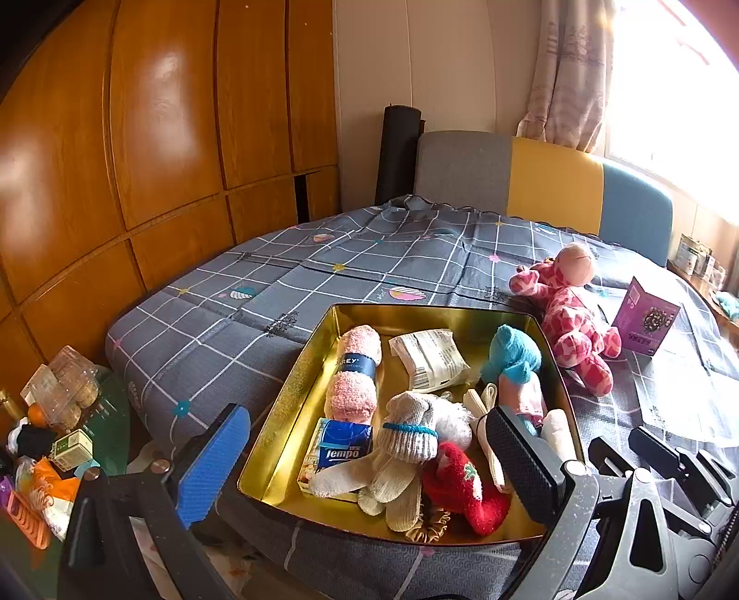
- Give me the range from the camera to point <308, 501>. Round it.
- About 21 cm.
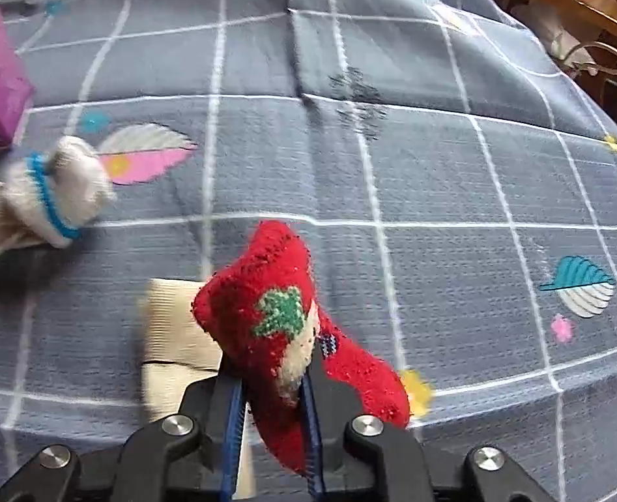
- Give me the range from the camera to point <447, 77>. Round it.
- About 31 cm.
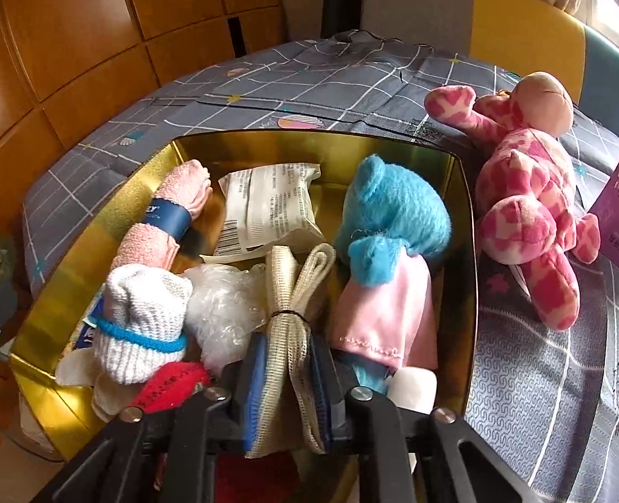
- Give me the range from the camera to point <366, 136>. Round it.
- About 20 cm.
